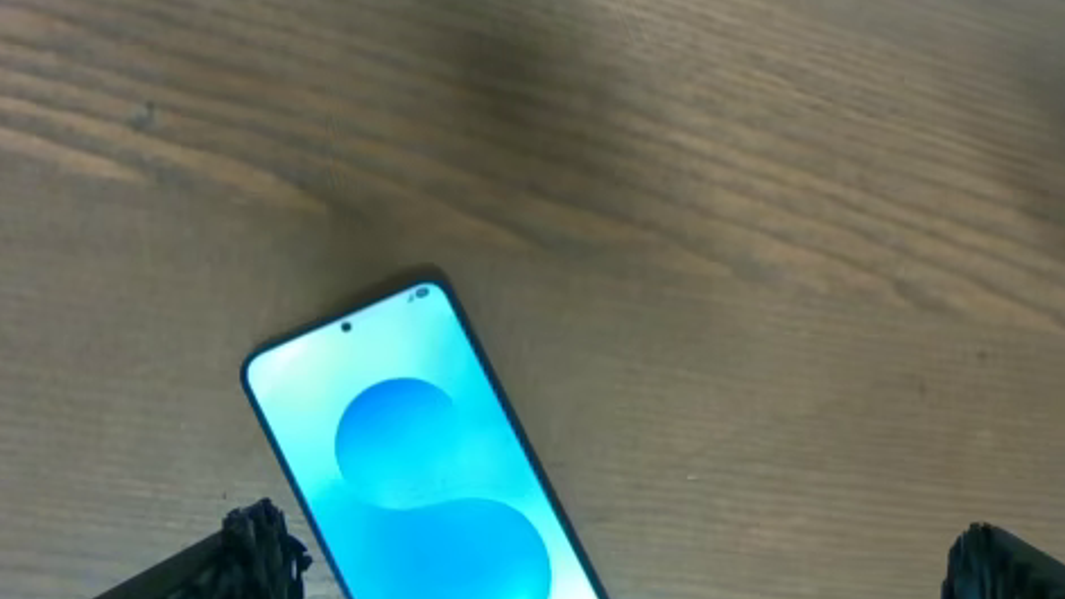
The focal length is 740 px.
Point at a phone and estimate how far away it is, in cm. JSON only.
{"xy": [475, 597], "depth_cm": 25.0}
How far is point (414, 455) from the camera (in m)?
0.253
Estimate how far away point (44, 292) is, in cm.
23.9
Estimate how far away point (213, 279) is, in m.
0.254
